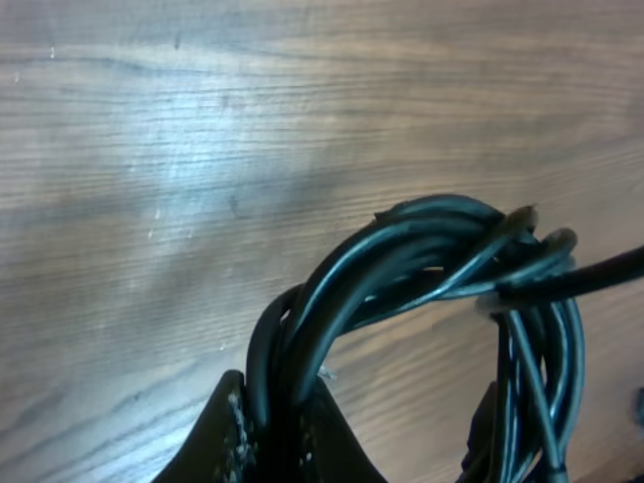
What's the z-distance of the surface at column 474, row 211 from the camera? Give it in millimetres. Its depth is about 115 mm.
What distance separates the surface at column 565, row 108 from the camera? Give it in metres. Estimated at 0.331 m.
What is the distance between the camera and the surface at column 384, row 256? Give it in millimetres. Approximately 101 mm.
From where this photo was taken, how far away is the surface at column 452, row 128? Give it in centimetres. Close to 29.0 cm.
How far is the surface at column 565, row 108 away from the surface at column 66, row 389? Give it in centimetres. 36.9 cm or so.
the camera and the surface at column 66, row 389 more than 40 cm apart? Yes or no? No
